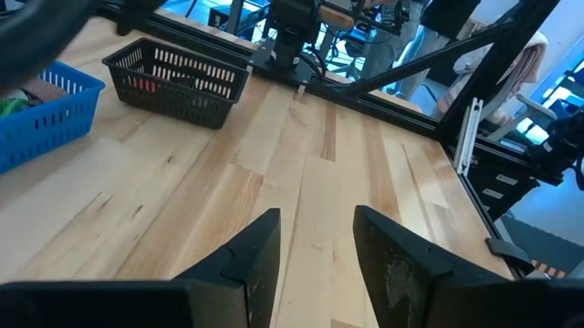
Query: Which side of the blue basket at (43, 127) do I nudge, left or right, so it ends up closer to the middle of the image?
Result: Left.
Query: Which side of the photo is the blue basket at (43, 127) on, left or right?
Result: Left.
